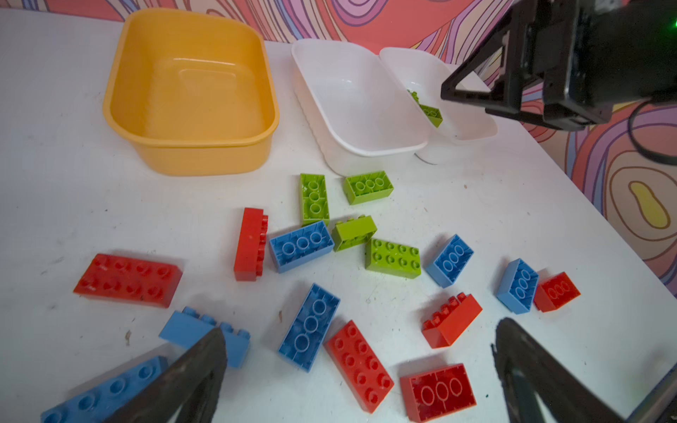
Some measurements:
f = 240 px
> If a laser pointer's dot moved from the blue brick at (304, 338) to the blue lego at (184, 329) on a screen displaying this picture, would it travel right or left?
left
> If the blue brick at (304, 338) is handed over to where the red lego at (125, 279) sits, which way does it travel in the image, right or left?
left
